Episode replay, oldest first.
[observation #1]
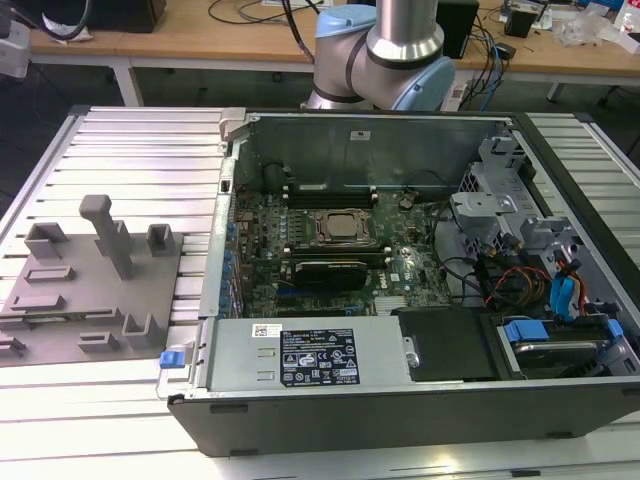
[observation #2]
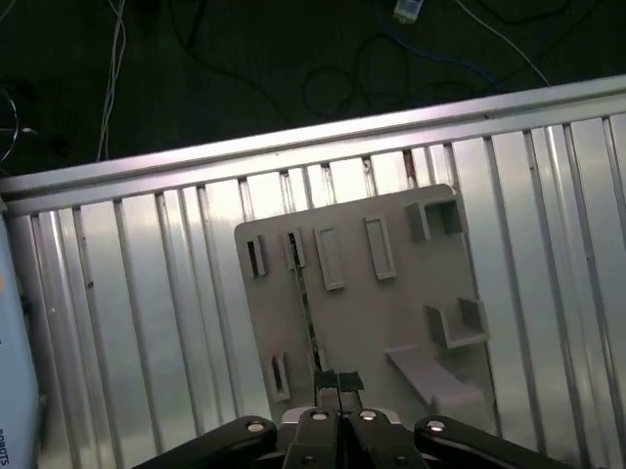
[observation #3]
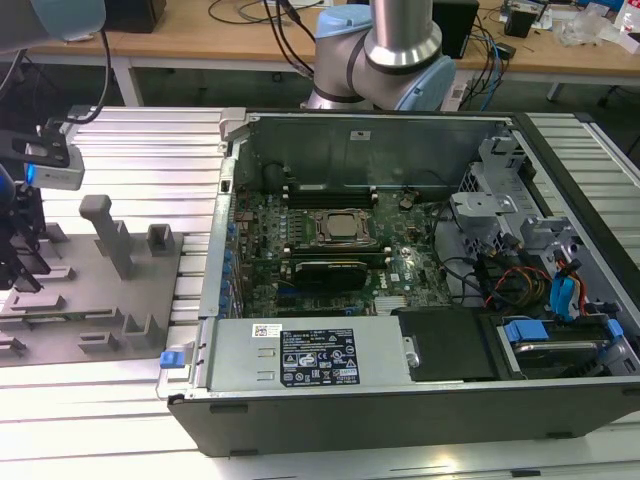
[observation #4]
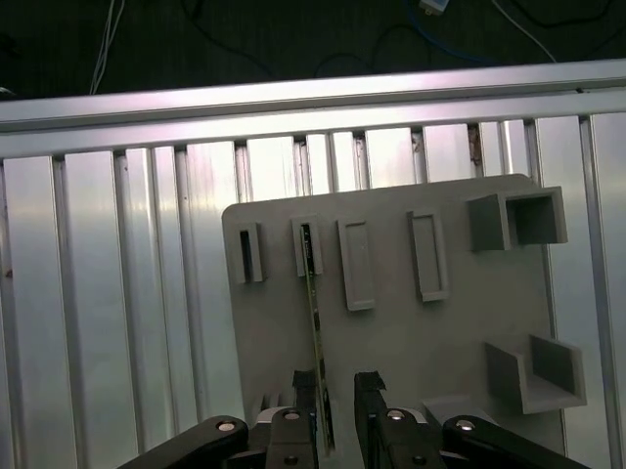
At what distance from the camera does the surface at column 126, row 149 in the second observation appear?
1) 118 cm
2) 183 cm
1)
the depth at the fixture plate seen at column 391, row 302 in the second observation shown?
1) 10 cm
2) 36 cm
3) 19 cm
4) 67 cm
2)
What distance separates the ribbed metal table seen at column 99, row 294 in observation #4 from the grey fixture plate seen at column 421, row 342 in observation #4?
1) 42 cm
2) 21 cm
2)
